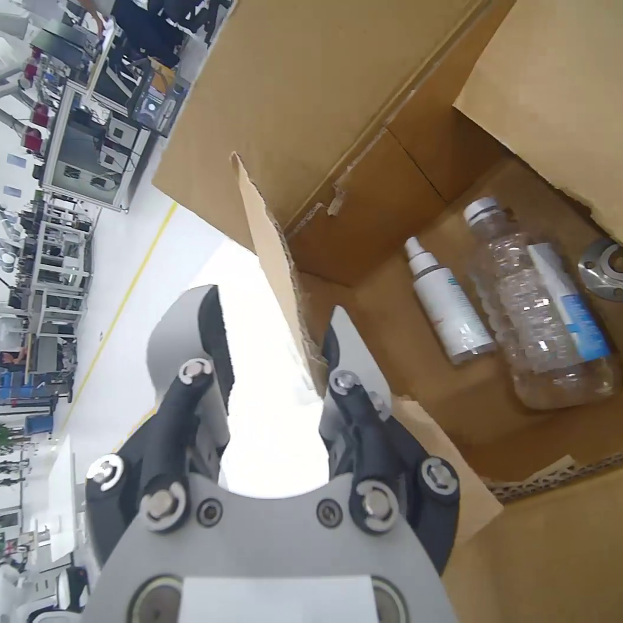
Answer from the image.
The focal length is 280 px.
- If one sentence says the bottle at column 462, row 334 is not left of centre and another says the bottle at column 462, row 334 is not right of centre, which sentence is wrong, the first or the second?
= the second
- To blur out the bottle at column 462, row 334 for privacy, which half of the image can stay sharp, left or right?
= left
